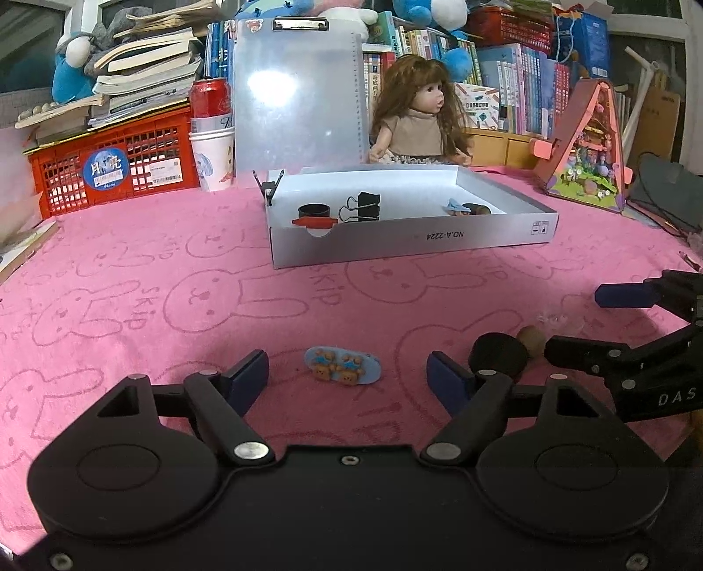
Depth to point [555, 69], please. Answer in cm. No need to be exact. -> 57 centimeters.
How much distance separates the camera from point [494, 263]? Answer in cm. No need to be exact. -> 27 centimeters.
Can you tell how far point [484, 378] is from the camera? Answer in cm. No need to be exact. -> 10 centimeters.
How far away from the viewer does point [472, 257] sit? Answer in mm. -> 275 millimeters.
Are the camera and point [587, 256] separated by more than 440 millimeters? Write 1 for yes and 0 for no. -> 0
